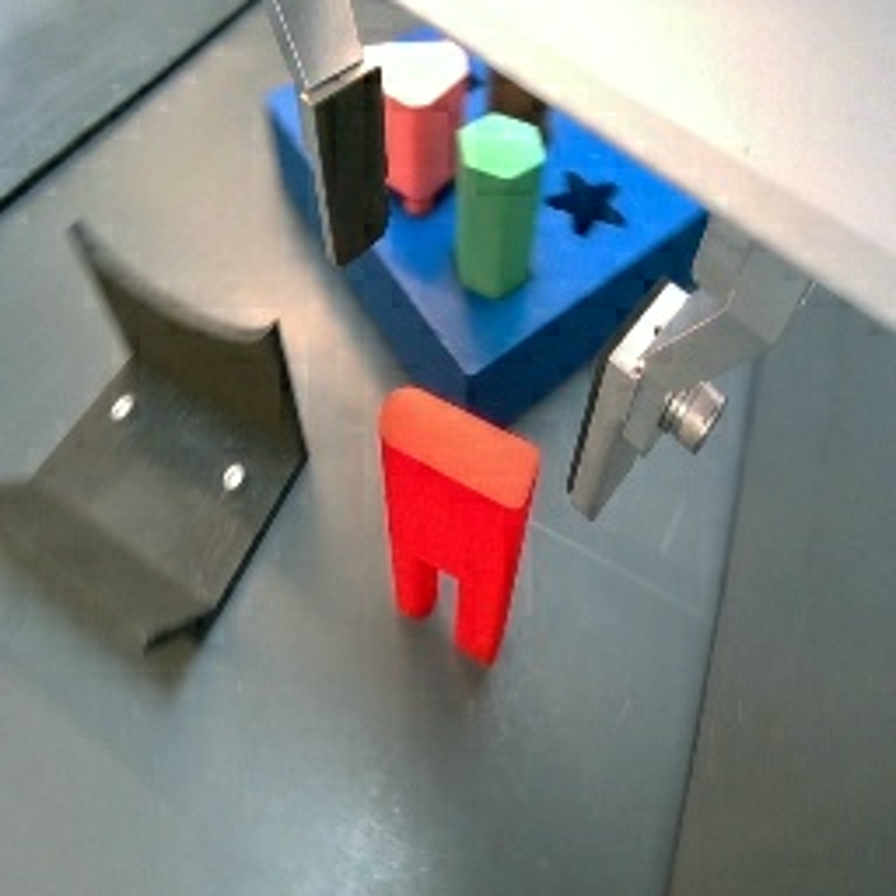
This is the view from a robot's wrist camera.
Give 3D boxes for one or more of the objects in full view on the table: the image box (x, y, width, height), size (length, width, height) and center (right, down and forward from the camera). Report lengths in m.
- red plastic block: [378, 388, 161, 277]; [0.052, 0.021, 0.101]; [0.002, 0.030, 0.213] m

